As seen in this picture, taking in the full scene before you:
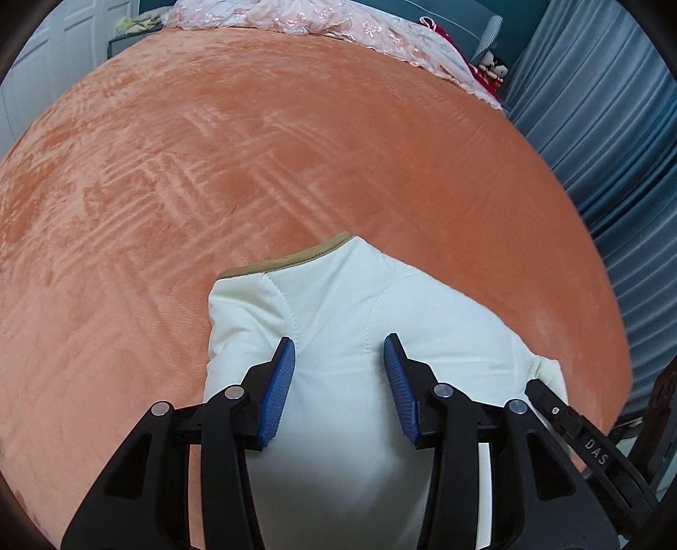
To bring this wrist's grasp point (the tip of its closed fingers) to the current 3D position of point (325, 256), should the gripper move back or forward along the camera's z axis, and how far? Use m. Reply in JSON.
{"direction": "forward", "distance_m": 0.034}

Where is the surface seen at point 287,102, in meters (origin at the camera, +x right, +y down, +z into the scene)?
(-0.080, -0.278, 0.348)

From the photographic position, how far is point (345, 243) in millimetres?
171

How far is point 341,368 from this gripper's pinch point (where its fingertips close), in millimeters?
16

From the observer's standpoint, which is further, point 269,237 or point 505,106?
point 505,106

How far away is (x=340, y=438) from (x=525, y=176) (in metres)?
0.782

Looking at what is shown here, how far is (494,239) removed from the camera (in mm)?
331

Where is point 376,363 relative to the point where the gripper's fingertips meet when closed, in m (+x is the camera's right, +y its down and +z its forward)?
(0.021, 0.013, 0.005)

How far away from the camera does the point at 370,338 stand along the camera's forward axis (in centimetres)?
14.4

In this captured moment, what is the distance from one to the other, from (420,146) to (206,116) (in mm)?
346

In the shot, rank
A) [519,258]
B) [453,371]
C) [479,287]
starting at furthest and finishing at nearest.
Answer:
[519,258]
[479,287]
[453,371]

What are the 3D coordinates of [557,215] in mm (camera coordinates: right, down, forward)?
(636, -172, 537)

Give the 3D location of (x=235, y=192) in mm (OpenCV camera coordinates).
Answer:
(-102, -82, 235)

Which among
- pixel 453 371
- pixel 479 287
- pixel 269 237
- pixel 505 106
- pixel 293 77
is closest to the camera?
pixel 453 371

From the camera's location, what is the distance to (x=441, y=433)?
0.202ft

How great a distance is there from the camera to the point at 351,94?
426 mm

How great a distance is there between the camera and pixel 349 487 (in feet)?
0.322

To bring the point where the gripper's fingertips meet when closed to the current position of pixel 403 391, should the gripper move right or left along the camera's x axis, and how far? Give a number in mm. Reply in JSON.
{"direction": "right", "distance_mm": 24}

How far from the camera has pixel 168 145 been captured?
24.1 centimetres

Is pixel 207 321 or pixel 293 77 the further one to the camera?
pixel 293 77

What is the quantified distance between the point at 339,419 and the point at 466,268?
237 mm

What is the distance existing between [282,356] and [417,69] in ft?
3.891

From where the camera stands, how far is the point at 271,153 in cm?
27.5

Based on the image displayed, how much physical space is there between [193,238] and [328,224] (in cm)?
12.7

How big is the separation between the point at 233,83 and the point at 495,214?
0.513 m

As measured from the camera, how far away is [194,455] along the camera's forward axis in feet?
0.415

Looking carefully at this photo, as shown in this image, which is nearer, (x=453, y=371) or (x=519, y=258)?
(x=453, y=371)
